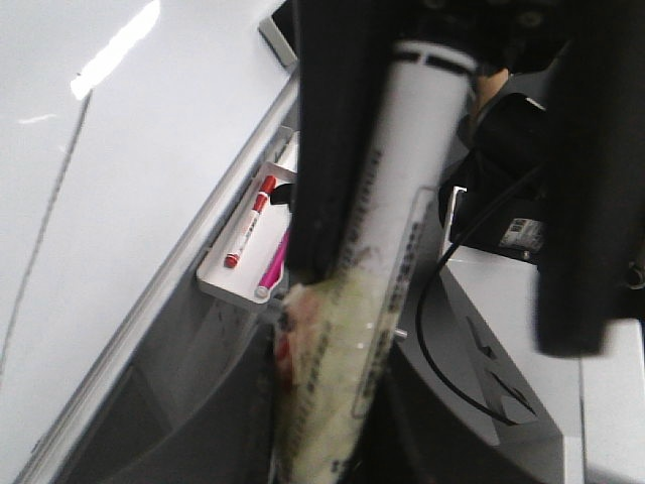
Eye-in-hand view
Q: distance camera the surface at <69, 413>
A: 29.9 cm
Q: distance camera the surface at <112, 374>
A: 31.8 cm
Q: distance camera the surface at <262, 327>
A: 10.3 cm
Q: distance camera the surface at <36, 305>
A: 29.6 cm
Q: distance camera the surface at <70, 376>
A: 30.4 cm
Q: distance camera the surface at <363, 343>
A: 7.9 cm
